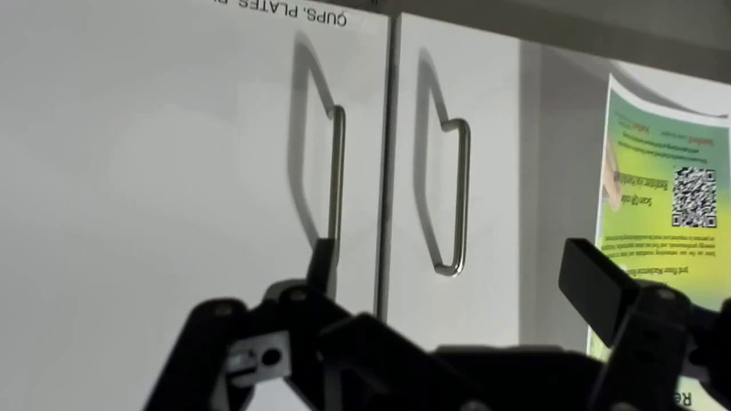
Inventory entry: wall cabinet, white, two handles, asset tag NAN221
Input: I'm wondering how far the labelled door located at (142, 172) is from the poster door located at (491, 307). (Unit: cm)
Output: 26.3 centimetres
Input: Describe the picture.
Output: An upside-down view of white cabinet doors with metal bar handles and a green and yellow poster on the right, with black gripper parts in the foreground.
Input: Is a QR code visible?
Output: Yes, it is.
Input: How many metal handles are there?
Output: There are two metal handles.
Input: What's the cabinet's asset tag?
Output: NAN221
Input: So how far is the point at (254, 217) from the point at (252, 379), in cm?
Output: 17.1 centimetres
